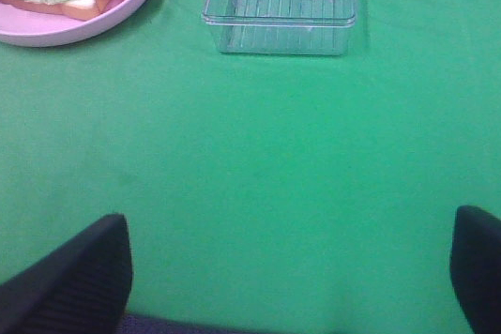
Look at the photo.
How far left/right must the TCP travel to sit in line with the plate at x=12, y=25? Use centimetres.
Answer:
Left by 25.4 centimeters
